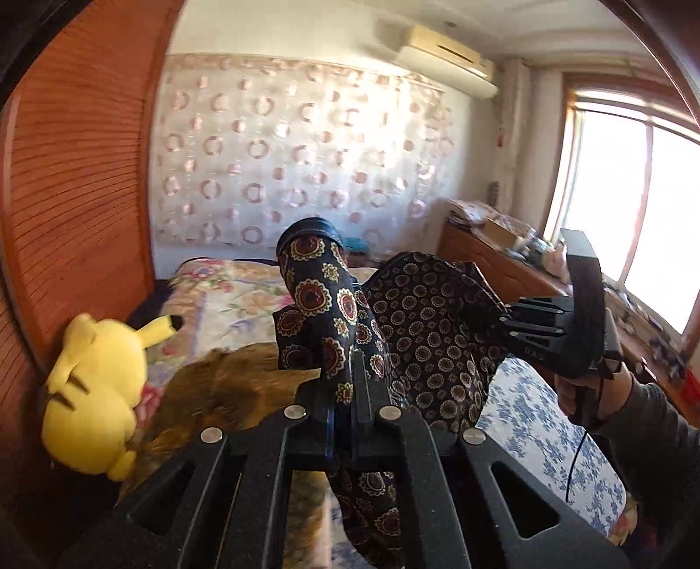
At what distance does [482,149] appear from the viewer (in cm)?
183.7

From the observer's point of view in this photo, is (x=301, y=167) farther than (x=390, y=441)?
Yes

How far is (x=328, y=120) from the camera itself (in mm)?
1535

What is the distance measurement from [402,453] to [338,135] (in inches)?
74.95

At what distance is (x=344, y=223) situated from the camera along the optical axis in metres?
1.933

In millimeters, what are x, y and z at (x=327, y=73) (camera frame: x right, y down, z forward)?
(-104, -1468, 1356)

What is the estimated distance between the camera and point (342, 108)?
4.948ft

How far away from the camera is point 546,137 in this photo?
52.06 inches

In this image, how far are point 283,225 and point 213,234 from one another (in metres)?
0.512

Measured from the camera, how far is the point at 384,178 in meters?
1.818

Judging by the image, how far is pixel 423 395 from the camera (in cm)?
17.0

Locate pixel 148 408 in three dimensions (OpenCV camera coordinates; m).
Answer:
(-0.412, 0.242, 0.425)

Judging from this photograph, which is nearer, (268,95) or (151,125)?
(151,125)

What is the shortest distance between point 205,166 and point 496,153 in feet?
7.413

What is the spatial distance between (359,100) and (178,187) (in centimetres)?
137.3

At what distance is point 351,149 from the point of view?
1672 millimetres

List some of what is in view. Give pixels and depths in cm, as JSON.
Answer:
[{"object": "blue-and-white floral cover", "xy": [530, 420], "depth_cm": 34.9}]

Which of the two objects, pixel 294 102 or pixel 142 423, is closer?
pixel 142 423
